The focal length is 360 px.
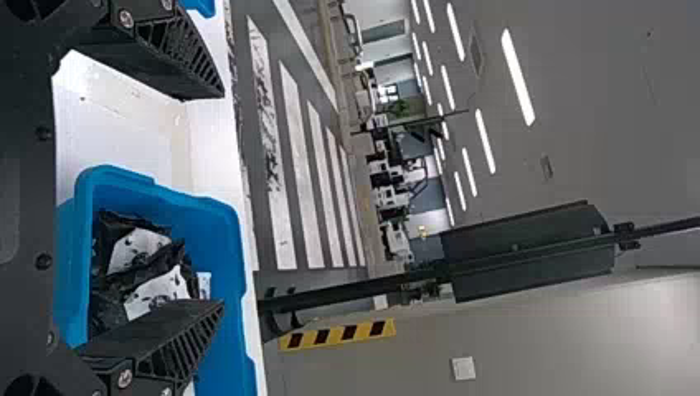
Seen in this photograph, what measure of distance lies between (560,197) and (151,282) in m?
4.508

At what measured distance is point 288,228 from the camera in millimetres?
3104

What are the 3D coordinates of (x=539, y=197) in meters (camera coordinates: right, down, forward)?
(2.401, 0.011, 4.673)

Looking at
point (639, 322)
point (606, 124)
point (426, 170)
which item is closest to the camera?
point (639, 322)

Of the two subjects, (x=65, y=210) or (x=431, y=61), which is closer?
(x=65, y=210)

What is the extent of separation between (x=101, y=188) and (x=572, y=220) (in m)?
1.789

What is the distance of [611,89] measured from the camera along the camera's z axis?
281.6cm

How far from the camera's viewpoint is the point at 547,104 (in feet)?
12.912

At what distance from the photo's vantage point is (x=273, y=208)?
285.9cm

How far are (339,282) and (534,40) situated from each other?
3586 millimetres

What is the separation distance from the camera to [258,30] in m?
3.442

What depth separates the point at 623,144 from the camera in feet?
9.132

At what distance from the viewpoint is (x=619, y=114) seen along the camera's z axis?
276.6 centimetres

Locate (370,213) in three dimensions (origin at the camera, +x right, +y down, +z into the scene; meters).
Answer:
(0.327, 0.377, 7.807)

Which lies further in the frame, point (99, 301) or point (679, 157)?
point (679, 157)

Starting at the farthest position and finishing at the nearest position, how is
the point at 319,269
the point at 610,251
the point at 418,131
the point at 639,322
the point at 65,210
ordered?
the point at 418,131 → the point at 319,269 → the point at 639,322 → the point at 610,251 → the point at 65,210

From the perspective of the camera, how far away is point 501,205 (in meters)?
6.470

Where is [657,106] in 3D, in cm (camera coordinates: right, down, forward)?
(201.7, -60.1, 237.2)

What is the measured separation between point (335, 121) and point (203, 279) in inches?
256.97

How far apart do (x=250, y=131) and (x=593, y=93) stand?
289.3 centimetres

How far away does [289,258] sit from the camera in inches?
117.72

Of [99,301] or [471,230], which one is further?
[471,230]

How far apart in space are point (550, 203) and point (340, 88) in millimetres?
4710
